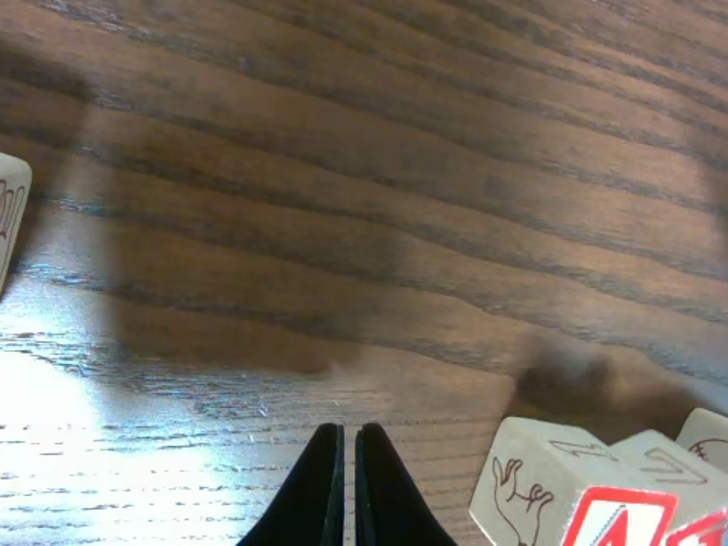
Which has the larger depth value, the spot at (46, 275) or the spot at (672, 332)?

The farther one is the spot at (672, 332).

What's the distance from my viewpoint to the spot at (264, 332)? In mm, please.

104 millimetres from the camera.

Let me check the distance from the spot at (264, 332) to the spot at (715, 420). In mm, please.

Somewhere around 138 millimetres.

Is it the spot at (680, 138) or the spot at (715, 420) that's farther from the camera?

Probably the spot at (715, 420).

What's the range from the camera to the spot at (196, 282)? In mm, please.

About 97 millimetres.

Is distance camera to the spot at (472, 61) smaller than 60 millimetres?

No

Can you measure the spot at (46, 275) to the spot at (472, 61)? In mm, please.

I get 95 millimetres.

